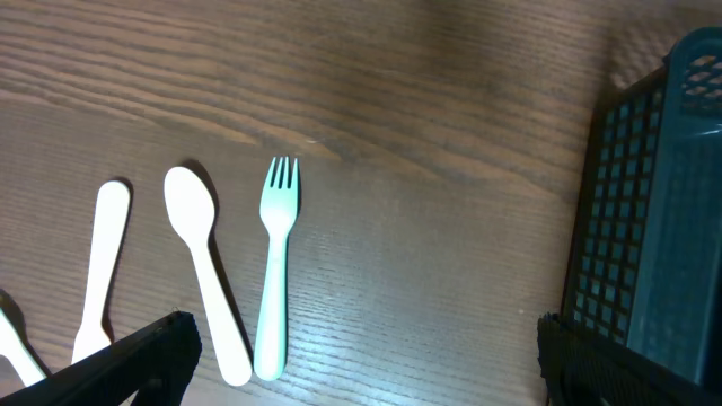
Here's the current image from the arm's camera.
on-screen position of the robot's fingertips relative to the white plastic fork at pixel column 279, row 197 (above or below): below
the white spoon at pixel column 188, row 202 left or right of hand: left
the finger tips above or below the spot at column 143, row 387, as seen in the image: above
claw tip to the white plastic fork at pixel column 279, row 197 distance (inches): 7
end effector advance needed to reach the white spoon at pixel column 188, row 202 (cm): 16
